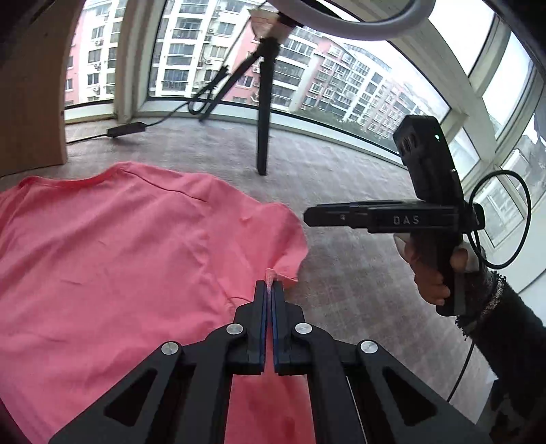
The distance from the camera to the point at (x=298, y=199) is 32 cm.
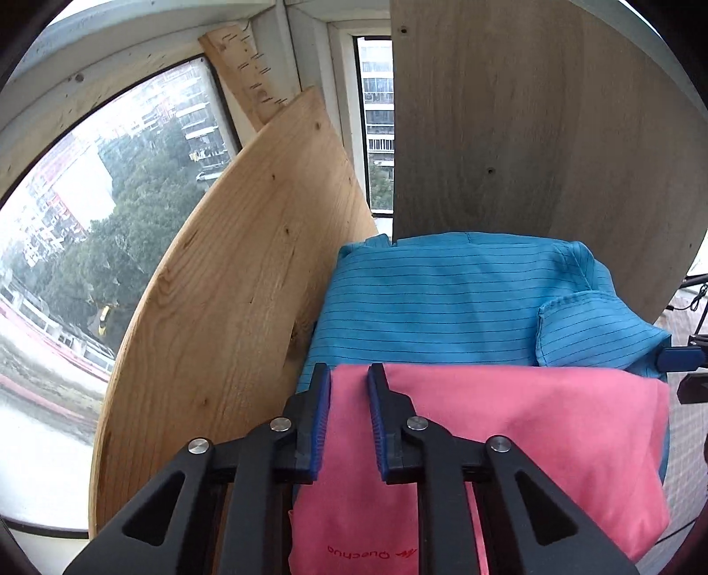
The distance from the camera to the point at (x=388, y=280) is 16 cm.
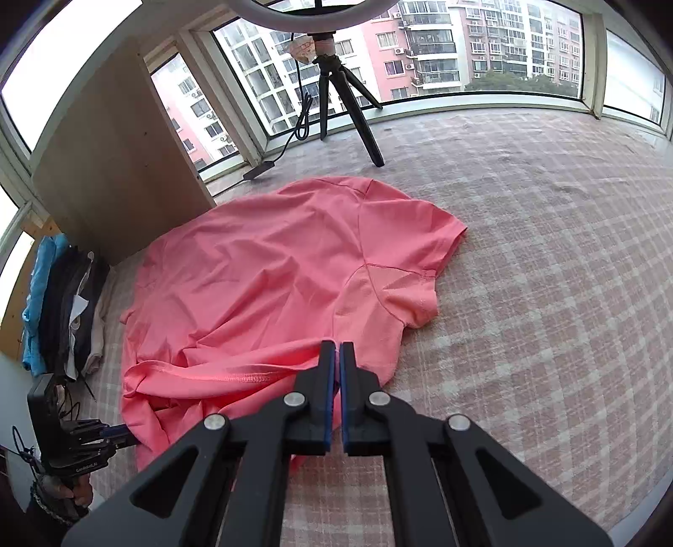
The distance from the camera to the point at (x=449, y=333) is 21 cm.
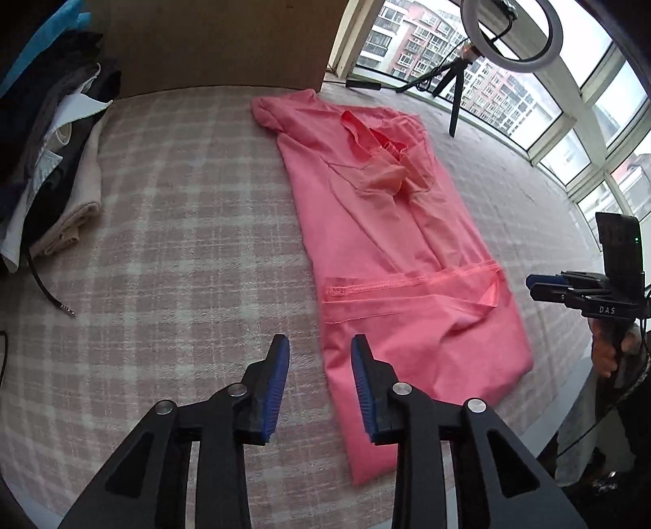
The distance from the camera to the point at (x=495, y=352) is 21 cm.
